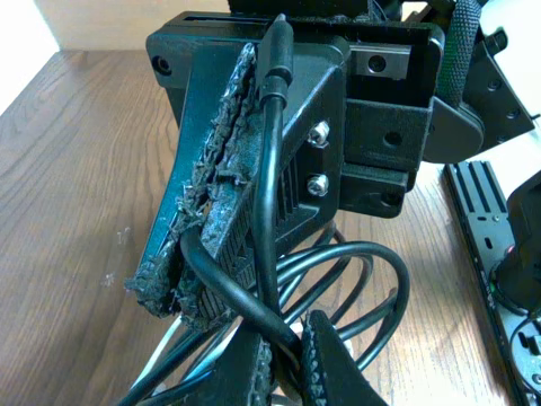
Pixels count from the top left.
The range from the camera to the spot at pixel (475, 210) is 44.7 centimetres.
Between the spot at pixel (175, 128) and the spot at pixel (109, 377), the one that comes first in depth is the spot at pixel (109, 377).
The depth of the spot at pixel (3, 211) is 52.0 centimetres.
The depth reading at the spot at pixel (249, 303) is 8.0 centimetres.
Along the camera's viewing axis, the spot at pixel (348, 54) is 10.9 centimetres out.
